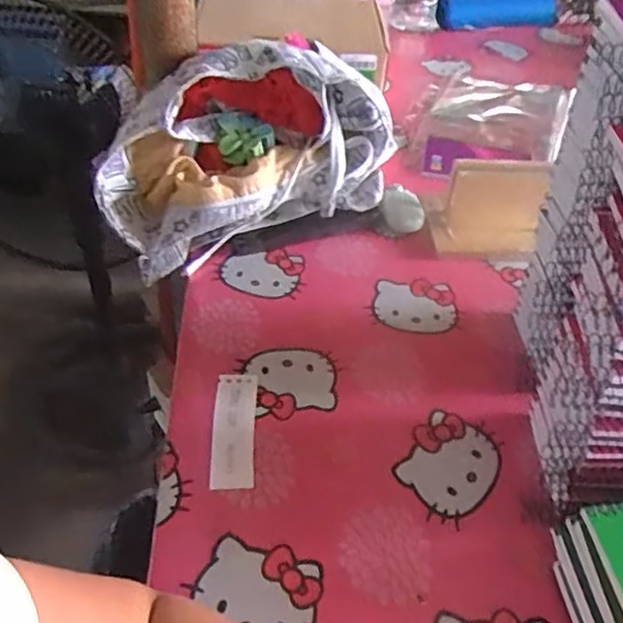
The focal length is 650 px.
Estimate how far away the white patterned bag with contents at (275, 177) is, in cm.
67.4
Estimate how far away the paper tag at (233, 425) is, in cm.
50.7
